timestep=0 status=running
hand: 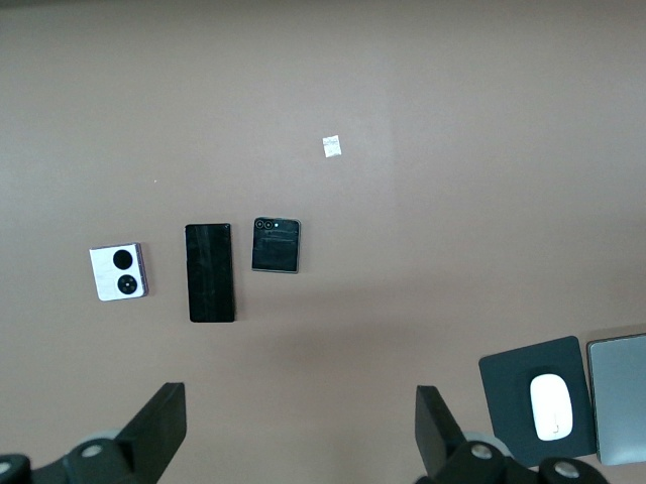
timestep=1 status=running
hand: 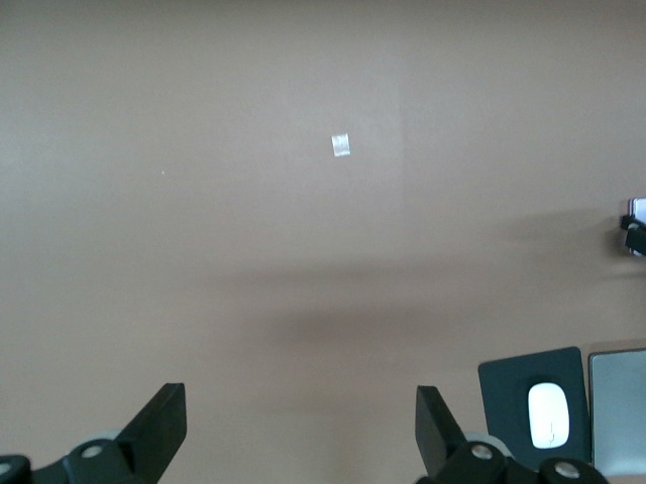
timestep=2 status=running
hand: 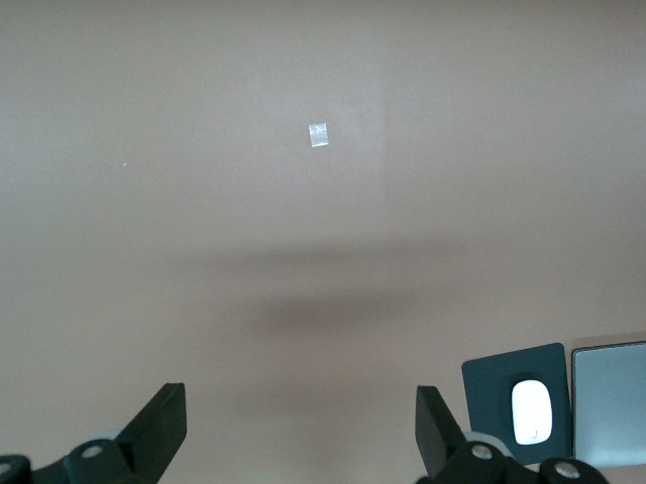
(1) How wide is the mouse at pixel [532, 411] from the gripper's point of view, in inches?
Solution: Maybe 2.4 inches.
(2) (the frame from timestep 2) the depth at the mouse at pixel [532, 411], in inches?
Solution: Roughly 24.1 inches.
